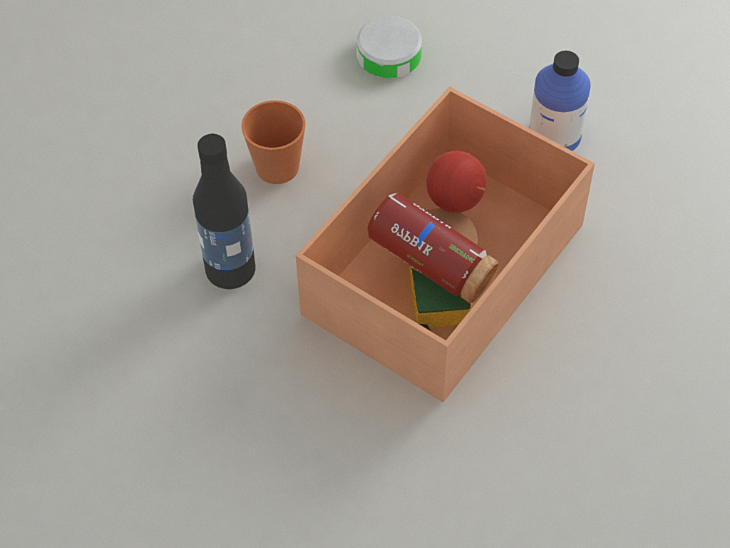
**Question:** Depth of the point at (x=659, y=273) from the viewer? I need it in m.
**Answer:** 1.70

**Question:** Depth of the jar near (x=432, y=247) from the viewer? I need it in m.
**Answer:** 1.59

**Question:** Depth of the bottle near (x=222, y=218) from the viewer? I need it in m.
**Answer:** 1.58

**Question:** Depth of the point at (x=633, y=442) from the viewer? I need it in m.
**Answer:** 1.58

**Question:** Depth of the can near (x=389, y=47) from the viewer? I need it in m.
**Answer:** 1.86

